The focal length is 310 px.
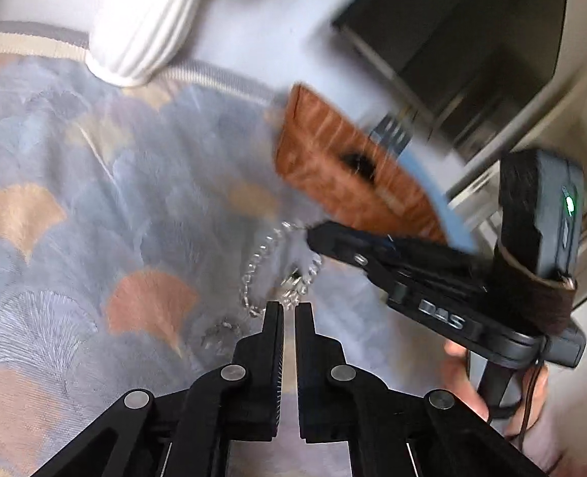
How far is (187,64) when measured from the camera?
0.32 metres

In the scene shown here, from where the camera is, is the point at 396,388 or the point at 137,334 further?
the point at 396,388

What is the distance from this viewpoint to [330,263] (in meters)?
0.30

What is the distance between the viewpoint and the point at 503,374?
0.491ft

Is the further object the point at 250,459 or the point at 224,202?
the point at 224,202

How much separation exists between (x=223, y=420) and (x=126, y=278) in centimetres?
11.5

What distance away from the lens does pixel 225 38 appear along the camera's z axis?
34.4cm

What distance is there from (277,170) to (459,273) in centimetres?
21.7

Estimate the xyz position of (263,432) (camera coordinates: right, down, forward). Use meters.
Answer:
(-0.008, 0.050, 0.069)

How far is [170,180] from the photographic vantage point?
218mm

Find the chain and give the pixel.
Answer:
(257, 258)

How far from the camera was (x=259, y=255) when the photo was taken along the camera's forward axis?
0.781 feet

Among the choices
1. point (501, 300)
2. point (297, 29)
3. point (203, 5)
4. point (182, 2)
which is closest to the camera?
point (501, 300)

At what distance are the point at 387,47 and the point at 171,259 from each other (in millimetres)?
374

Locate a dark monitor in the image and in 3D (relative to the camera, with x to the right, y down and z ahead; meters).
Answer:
(477, 23), at (0.306, -0.353, 0.360)

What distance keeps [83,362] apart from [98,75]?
0.800 ft

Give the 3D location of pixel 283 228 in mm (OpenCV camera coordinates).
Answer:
(-9, -9, 279)

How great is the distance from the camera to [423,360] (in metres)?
0.30

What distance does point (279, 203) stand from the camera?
0.983 ft
